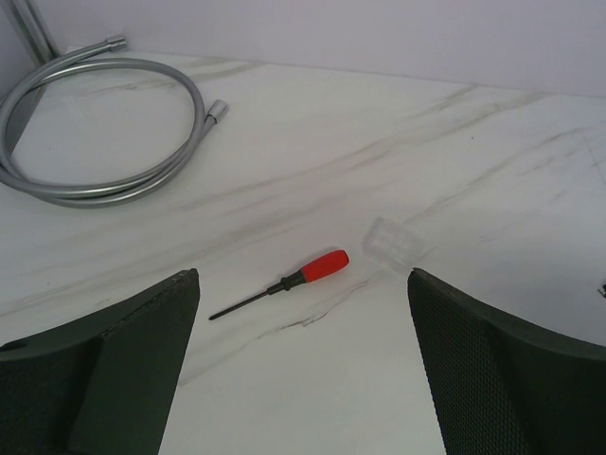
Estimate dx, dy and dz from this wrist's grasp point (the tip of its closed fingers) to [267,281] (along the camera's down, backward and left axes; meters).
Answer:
(0.041, -0.271, 0.034)

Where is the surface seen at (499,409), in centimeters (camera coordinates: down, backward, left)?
(3.5, -7.0, -3.8)

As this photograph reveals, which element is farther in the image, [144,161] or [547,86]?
[547,86]

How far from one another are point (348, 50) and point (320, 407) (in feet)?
1.72

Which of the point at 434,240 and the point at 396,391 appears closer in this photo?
the point at 396,391

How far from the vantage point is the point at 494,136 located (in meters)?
0.59

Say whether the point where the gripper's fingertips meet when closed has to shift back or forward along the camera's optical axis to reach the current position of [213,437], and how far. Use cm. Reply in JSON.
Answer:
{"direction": "forward", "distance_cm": 18.8}

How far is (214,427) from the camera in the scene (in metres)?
0.34

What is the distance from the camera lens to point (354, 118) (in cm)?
57.1

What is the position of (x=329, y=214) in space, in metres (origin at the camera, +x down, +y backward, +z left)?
(-0.018, -0.476, -0.035)

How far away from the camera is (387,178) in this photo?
51.7 centimetres

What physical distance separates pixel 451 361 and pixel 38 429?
9.5cm

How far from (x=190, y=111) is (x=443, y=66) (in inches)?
16.61

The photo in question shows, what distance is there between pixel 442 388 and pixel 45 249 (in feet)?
1.48

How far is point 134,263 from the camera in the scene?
0.41 m

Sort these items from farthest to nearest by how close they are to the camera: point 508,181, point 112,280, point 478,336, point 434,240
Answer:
point 508,181, point 434,240, point 112,280, point 478,336

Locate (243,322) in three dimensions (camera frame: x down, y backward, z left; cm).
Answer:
(10.0, -39.4, 6.3)

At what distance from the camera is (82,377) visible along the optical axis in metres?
0.08

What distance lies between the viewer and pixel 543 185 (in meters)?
0.55

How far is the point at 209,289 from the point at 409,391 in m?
0.24

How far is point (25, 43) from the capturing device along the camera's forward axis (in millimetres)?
555

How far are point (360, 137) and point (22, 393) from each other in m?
0.53

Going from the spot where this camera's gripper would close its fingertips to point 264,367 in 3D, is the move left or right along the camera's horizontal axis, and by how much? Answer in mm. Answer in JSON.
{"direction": "left", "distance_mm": 32}

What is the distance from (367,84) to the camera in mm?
618

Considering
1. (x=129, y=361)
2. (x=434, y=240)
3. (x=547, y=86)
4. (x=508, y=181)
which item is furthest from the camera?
(x=547, y=86)

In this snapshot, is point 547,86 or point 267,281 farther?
point 547,86

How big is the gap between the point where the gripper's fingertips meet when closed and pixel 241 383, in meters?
0.26
